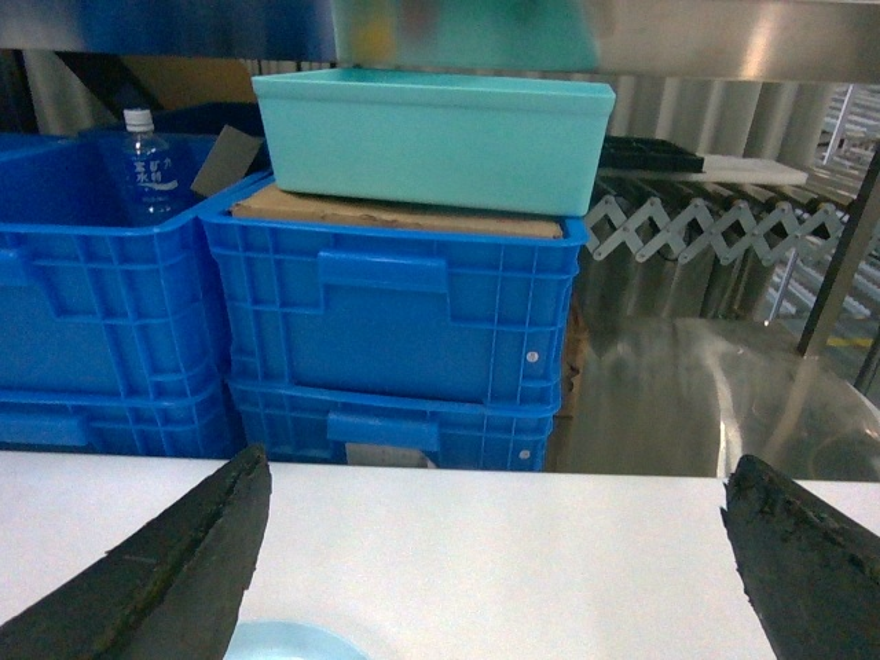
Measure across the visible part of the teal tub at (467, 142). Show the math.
True span: about 29.9 cm
Edges: (265, 130), (600, 150)
Span in pixels = sqrt((600 - 265)^2 + (150 - 130)^2) = 336 px
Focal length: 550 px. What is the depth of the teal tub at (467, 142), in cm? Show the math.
Distance = focal length * true span / span in pixels = 550 * 29.9 / 336 = 48.9 cm
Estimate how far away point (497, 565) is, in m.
0.41
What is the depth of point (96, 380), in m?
0.48
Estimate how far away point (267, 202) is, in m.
0.49
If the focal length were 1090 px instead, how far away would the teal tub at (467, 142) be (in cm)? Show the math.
Distance = focal length * true span / span in pixels = 1090 * 29.9 / 336 = 97.0 cm
